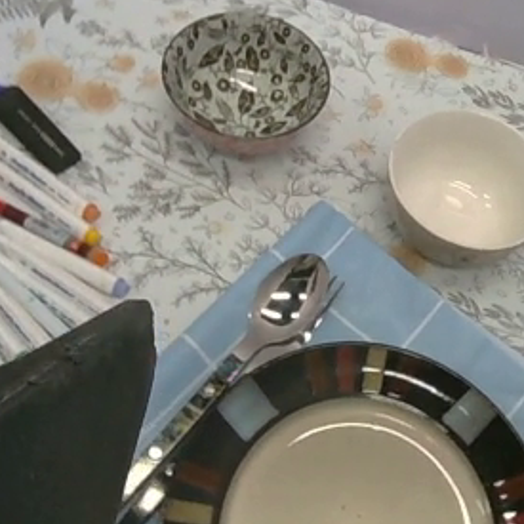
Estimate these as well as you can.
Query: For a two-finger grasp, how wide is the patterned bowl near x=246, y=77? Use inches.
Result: 4.3
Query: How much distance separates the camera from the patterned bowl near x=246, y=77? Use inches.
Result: 22.8
